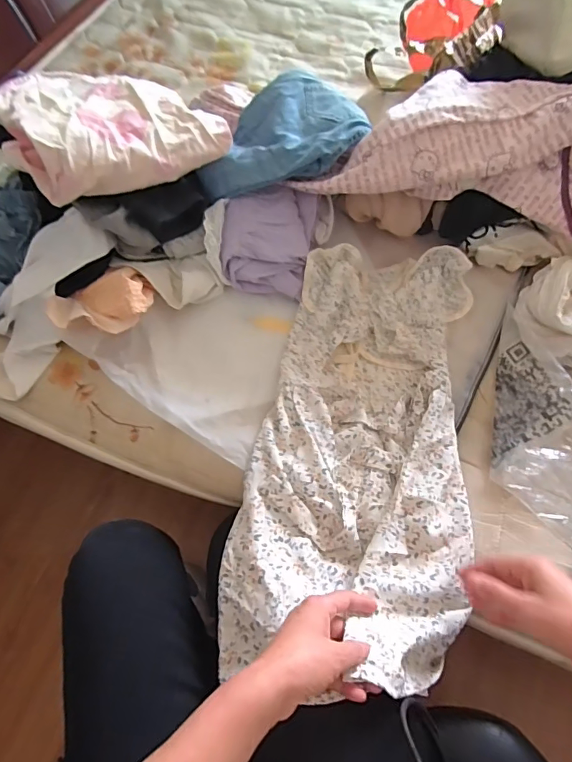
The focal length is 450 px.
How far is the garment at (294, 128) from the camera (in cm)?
66.4
